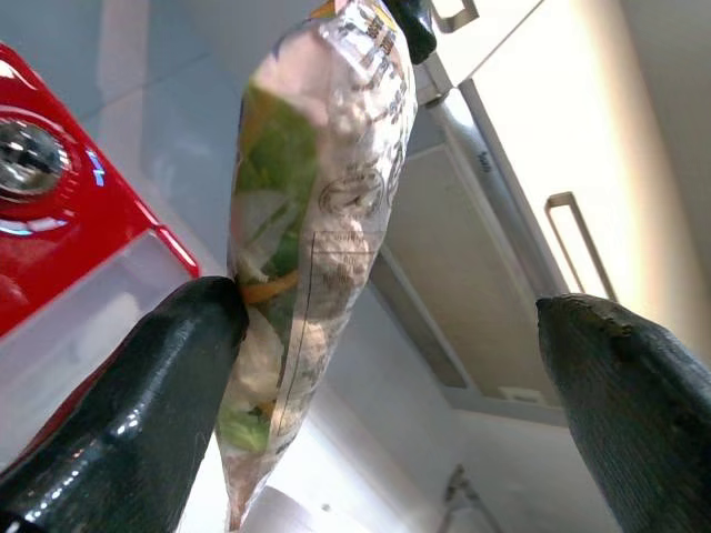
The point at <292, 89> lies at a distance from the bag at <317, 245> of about 0.027 m.
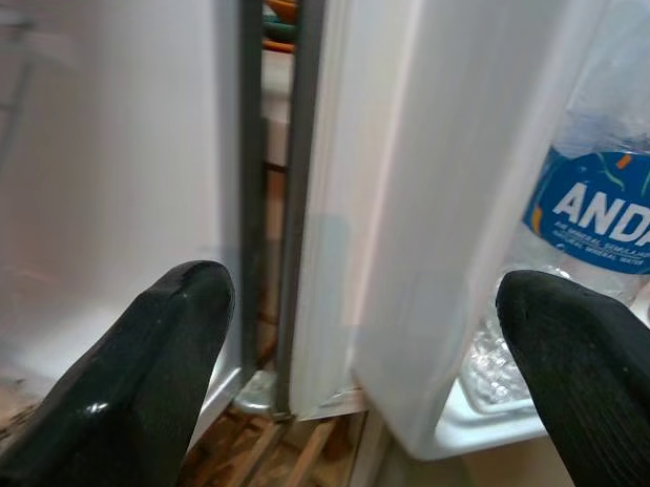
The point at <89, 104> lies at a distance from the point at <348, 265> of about 0.164 m.
